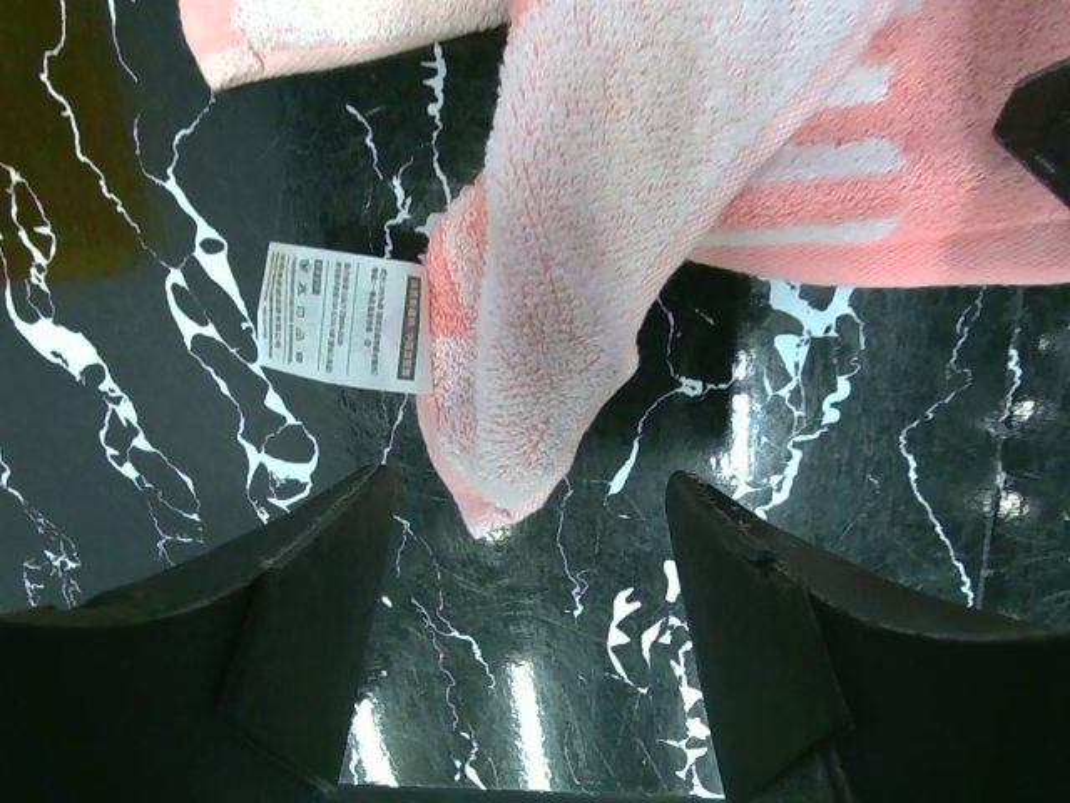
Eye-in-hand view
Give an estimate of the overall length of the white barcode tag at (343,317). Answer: 1.7 in
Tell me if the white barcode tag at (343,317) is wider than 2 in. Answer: no
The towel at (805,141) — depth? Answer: 5.4 in
